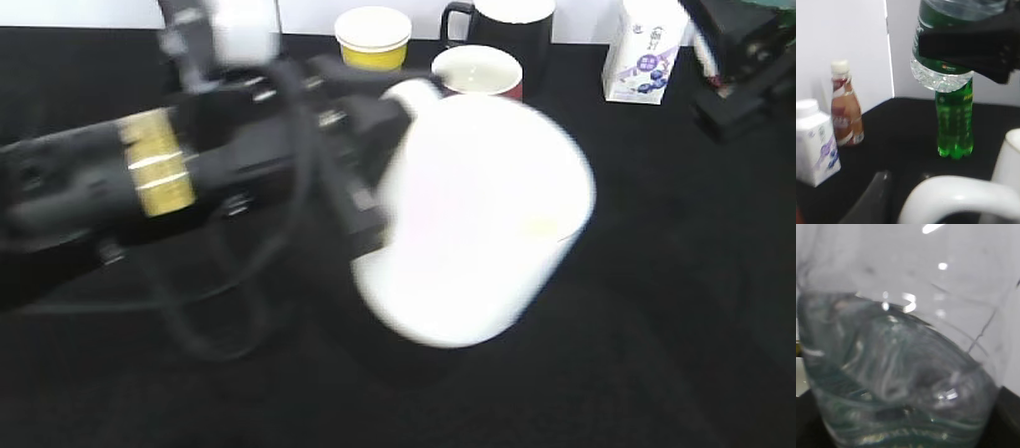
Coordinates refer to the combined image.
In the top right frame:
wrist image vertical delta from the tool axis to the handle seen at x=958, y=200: Up 27 millimetres.
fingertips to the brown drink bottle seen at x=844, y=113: 439 millimetres.
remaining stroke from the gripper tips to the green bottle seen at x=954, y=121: 344 millimetres.
